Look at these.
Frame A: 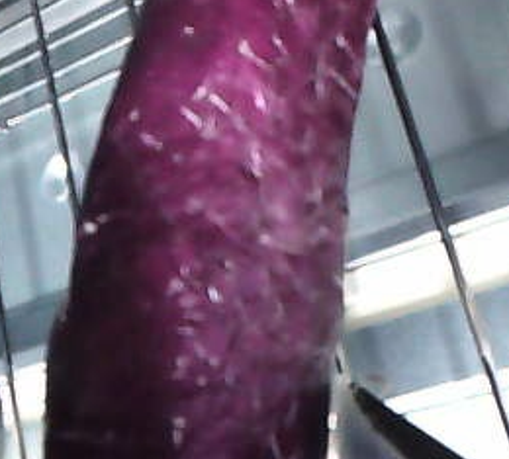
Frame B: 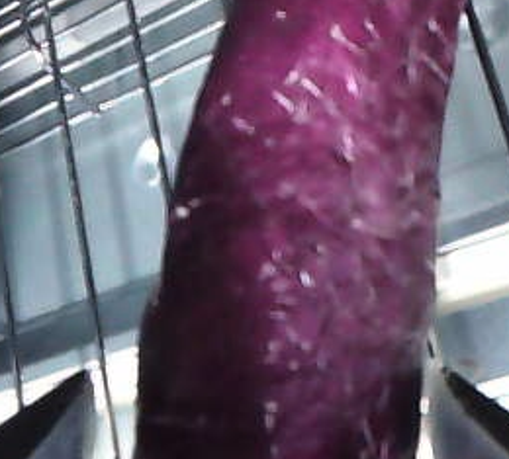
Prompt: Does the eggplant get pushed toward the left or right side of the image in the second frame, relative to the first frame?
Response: Right

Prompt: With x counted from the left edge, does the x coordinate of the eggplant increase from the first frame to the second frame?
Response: Yes

